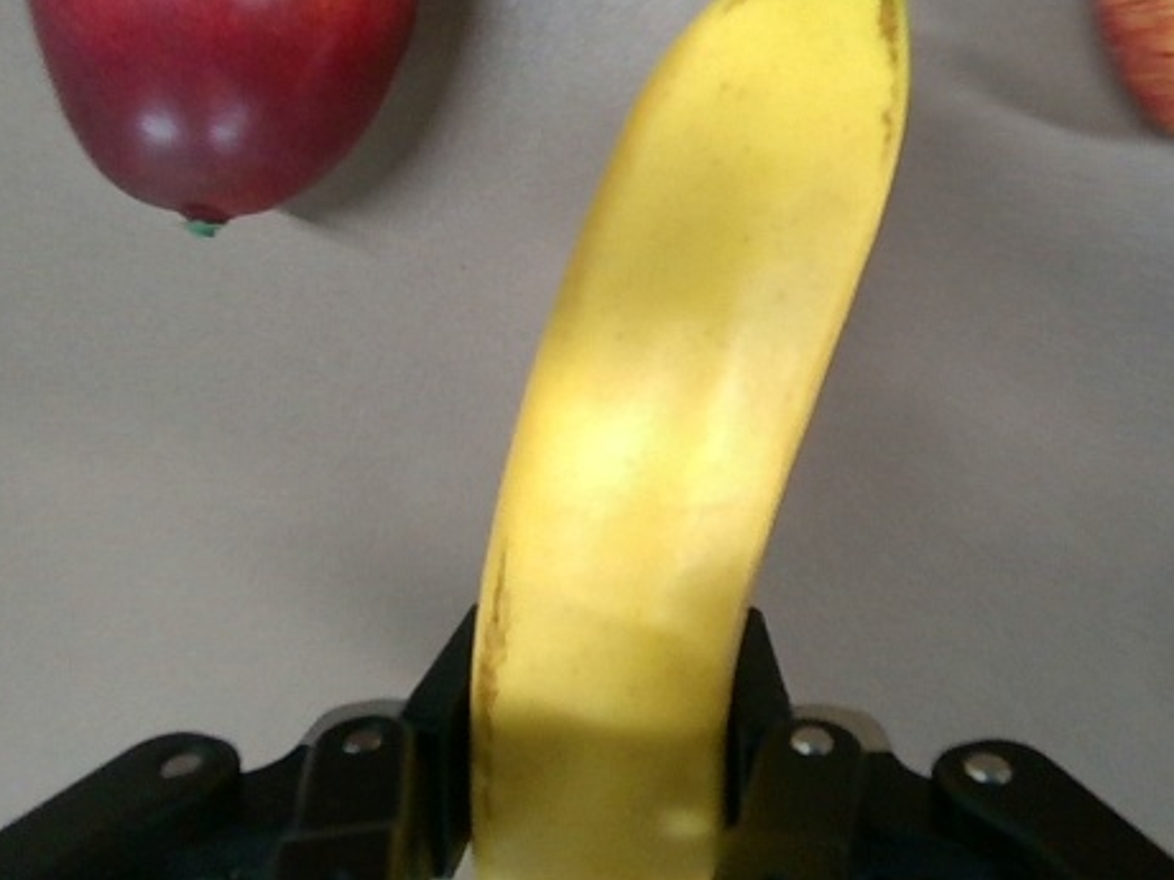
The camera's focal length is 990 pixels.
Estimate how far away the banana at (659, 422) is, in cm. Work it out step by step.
True size: about 3.6 cm
Edge pixels: (525, 387), (792, 457)
Apparent size = sqrt((792 - 525)^2 + (457 - 387)^2) = 276 px
Depth = focal length * true size / apparent size = 990 * 3.6 / 276 = 12.9 cm
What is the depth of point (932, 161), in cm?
20.4
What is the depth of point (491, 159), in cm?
21.0
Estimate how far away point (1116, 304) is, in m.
0.21
